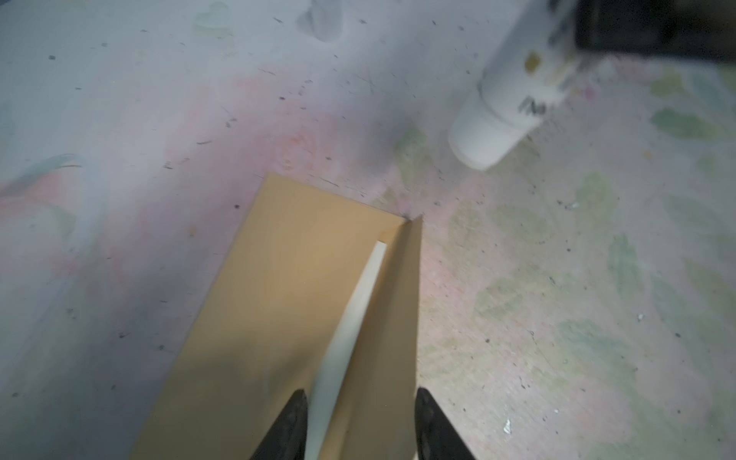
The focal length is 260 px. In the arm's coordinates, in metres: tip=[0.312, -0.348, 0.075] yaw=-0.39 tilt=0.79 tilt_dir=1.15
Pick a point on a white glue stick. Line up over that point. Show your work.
White glue stick: at (535, 68)
Spot straight below the gripper: (352, 379)
Offset right in the picture ≈ 0.047 m
Offset up in the picture ≈ 0.085 m
Picture right, in the arm's axes = (cos(yaw), sin(yaw)) = (cos(-0.39), sin(-0.39)) = (0.925, -0.380)
Picture up, in the arm's axes = (-sin(yaw), cos(yaw)) = (0.380, 0.925)
Move = offset right · picture right + offset up · picture up = 0.047 · (0.925, -0.380) + 0.085 · (0.380, 0.925) = (0.076, 0.061) m
New position = tip + move = (0.312, -0.348) + (0.076, 0.061) = (0.388, -0.287) m
Length of the move = √(0.076² + 0.061²) = 0.097 m
Lined up before moving (within 0.02 m)? 0.097 ≥ 0.02, so no
